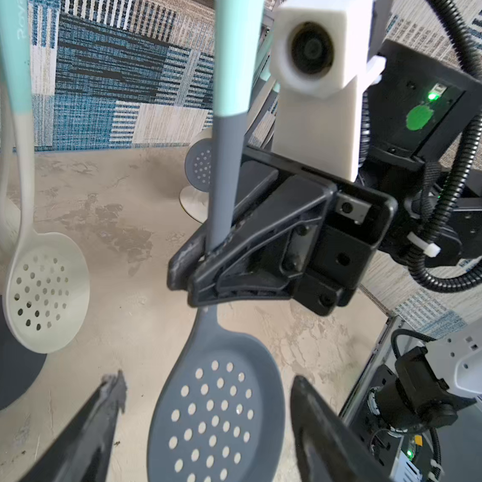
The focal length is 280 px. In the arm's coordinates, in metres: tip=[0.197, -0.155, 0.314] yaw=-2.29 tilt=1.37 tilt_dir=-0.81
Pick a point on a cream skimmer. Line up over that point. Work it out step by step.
Cream skimmer: pixel (44, 288)
Spot straight below the gripper: (159, 441)
Gap right in the picture ≈ -0.098 m
Gap up in the picture ≈ 0.131 m
Picture right, in the arm's axes = (cos(yaw), sin(yaw)) = (cos(-2.29), sin(-2.29)) = (-0.659, -0.752)
Picture up, in the arm's axes = (-sin(yaw), cos(yaw)) = (0.752, -0.659)
Move = gap right * picture right + gap up * picture up = -0.098 * (-0.659, -0.752) + 0.131 * (0.752, -0.659) = (0.163, -0.013) m
New position = tip + move = (0.197, -0.155) + (0.163, -0.013) = (0.360, -0.168) m
Distance to move = sqrt(0.163^2 + (-0.013)^2) = 0.164 m
Lined up before the move (within 0.02 m)? 0.164 >= 0.02, so no
